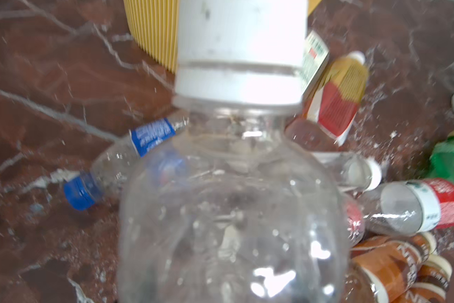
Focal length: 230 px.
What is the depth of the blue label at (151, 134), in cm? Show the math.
Actual size ≈ 4.2 cm
Opposite edges: (134, 145), (170, 124)
Apparent size = √((170 − 134)² + (145 − 124)²) = 42 px
Distance from the camera = focal length × actual size / apparent size = 230 × 4.2 / 42 = 23.0 cm
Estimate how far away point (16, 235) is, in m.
0.218
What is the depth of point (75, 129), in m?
0.262
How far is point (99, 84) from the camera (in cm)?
28.5
